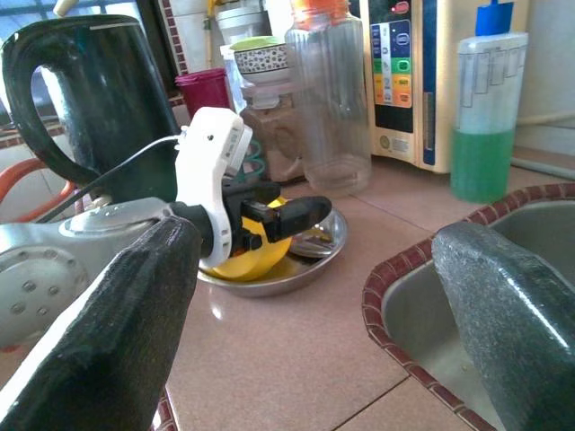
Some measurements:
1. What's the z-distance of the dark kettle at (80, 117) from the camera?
approx. 457mm
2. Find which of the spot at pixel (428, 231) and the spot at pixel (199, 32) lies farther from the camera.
the spot at pixel (199, 32)
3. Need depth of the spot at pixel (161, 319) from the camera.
approx. 73mm
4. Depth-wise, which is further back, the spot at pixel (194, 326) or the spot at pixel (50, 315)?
the spot at pixel (194, 326)
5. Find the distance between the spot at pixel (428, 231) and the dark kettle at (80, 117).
approx. 444mm
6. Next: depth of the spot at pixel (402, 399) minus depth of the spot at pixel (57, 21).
approx. -190mm
